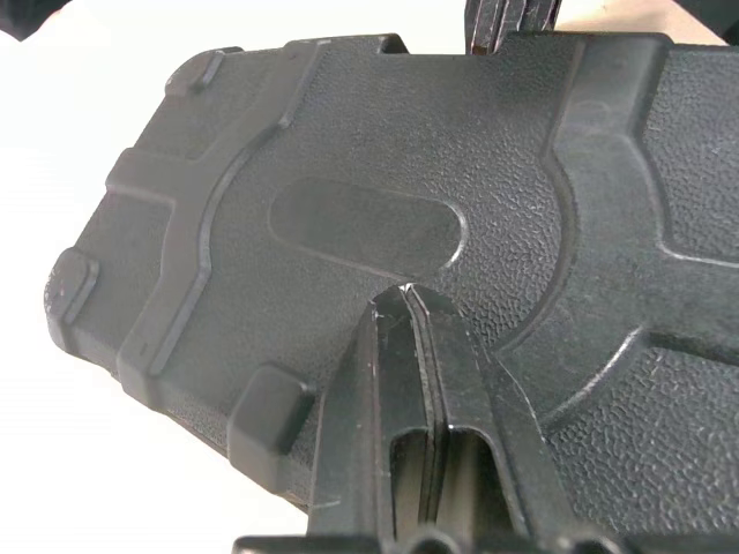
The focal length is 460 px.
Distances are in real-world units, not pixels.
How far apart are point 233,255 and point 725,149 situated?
133 millimetres

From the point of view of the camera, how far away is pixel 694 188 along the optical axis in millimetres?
96

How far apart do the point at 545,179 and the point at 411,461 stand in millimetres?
79

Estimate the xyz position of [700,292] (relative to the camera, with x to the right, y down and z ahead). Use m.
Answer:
(0.064, 0.003, 0.088)

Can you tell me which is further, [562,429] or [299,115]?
[299,115]

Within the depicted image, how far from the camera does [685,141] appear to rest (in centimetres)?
10.1

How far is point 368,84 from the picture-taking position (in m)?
0.147

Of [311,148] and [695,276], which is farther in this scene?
[311,148]

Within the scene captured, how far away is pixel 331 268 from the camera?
12.9cm

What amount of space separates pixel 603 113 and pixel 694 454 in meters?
0.078

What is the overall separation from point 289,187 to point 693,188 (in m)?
0.109

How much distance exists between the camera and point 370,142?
13.9 cm

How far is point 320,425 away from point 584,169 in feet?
0.280

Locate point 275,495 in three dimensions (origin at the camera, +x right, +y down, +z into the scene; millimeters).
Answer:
(-25, 58, 120)

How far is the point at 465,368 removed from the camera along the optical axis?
68 millimetres

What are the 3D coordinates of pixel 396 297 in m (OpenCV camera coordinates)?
(0.005, 0.004, 0.087)

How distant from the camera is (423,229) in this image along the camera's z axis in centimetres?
12.0

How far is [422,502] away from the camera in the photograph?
2.50 inches

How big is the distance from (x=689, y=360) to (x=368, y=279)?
0.073m

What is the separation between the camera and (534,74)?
0.121m

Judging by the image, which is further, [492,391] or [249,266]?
[249,266]

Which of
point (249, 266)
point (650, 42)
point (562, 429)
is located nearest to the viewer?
point (562, 429)

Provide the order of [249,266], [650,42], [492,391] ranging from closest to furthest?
[492,391]
[650,42]
[249,266]
